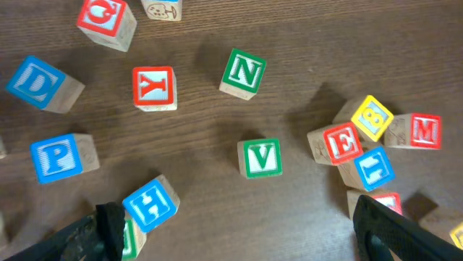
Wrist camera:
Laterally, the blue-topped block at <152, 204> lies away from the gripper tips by 59 mm left.
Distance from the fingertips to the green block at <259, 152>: 98 mm.
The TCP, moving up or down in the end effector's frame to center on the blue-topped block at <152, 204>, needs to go 55 mm down.
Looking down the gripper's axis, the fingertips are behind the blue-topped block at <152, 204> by 63 mm.
